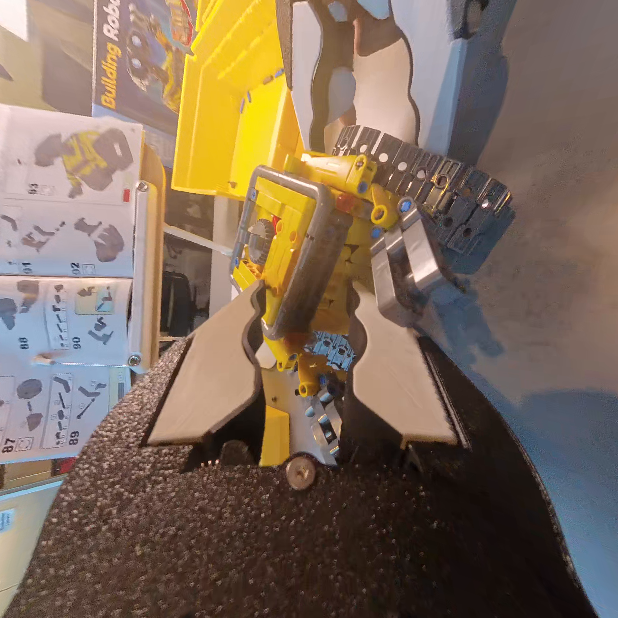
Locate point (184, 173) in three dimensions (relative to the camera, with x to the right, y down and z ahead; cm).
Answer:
(-23.2, -25.4, 48.4)

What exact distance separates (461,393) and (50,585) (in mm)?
93

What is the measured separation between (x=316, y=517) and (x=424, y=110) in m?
0.18

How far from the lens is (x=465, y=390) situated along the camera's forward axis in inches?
2.94

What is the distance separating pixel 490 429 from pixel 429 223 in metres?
0.07

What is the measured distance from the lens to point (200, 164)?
489mm

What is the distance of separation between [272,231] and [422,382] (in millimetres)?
114

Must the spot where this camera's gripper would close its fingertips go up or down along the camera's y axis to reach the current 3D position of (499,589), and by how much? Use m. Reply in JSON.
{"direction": "down", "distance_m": 0.056}

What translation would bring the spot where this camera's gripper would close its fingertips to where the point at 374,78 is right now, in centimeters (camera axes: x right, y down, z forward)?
(6.2, -20.4, 9.3)

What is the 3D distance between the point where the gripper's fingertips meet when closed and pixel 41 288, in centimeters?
28.9

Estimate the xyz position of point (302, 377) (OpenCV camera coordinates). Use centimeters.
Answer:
(-0.4, 3.7, 14.2)

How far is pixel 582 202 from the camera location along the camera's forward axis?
0.13m

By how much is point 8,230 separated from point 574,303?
46.8 centimetres

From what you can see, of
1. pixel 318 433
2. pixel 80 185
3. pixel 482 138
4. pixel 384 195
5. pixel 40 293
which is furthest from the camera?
pixel 80 185

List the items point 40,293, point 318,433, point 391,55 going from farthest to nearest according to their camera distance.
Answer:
1. point 40,293
2. point 391,55
3. point 318,433

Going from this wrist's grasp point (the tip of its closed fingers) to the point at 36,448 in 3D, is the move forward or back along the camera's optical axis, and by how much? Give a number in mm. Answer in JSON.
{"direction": "forward", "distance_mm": 96}

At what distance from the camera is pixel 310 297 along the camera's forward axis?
128 mm

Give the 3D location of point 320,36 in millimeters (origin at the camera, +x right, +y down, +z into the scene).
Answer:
(7, -159, 152)

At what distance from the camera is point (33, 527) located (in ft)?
9.41

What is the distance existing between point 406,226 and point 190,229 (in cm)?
242.2

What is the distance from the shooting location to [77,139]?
0.940 feet

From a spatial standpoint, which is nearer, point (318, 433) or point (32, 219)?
point (318, 433)

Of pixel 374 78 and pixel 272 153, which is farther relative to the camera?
pixel 272 153

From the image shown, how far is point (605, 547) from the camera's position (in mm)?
121

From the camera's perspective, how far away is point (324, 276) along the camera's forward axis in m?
0.12

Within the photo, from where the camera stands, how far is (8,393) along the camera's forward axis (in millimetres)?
252
